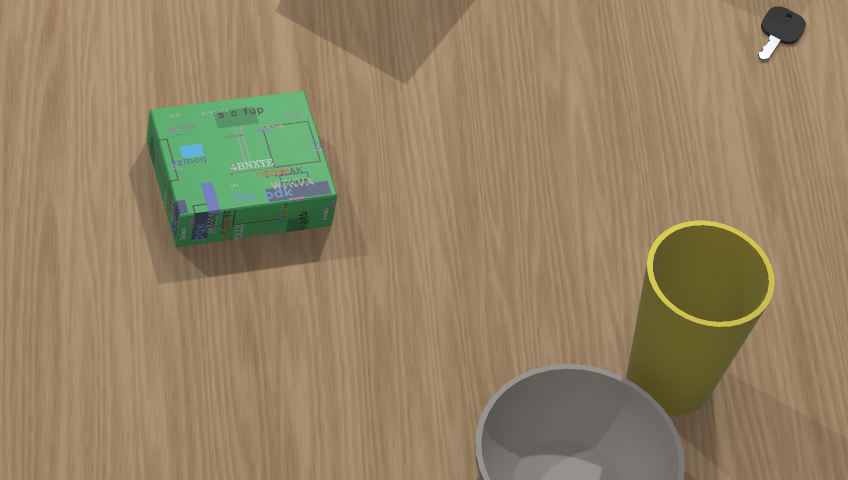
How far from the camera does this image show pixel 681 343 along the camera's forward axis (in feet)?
4.758

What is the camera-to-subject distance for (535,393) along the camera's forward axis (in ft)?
4.858

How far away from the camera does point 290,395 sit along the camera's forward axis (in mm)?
1487

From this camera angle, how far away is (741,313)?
4.877 feet

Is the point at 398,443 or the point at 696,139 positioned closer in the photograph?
the point at 398,443

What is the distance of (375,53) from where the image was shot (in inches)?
64.32

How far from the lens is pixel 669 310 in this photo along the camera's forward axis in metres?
1.434

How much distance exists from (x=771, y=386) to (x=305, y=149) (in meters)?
0.283

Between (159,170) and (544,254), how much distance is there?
0.216 meters

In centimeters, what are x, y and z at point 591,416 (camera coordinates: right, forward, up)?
(8.8, 149.0, -9.3)

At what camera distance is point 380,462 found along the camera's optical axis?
1471mm

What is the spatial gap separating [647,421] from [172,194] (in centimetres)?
28.1

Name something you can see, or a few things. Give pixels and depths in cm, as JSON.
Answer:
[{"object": "box", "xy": [240, 168], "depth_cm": 153.4}, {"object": "key", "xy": [780, 29], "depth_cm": 168.7}]

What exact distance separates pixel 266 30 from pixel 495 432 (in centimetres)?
30.3

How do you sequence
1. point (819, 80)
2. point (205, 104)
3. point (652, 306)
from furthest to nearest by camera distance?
1. point (819, 80)
2. point (205, 104)
3. point (652, 306)

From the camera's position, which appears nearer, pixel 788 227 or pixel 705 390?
pixel 705 390

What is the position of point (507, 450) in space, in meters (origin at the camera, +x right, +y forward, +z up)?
(0.043, 1.475, -0.109)

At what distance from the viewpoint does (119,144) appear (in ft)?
5.145
